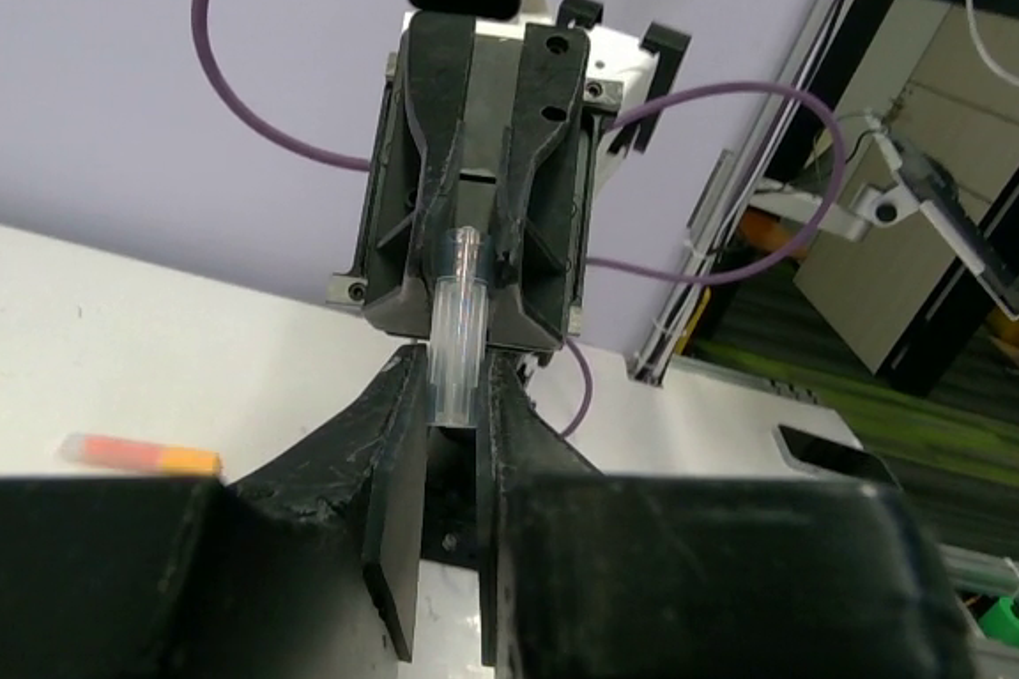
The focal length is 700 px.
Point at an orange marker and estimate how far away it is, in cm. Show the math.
Position in the image: (101, 451)
Edges: (63, 445), (220, 468)
Span in the image = √((220 − 63)² + (468 − 445)²) = 159 px
True span ≈ 12.4 cm
Distance = focal length × true span / span in the image = 700 × 12.4 / 159 = 54.6 cm
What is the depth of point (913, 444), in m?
2.70
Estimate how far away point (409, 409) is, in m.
0.11
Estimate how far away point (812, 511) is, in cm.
3.3
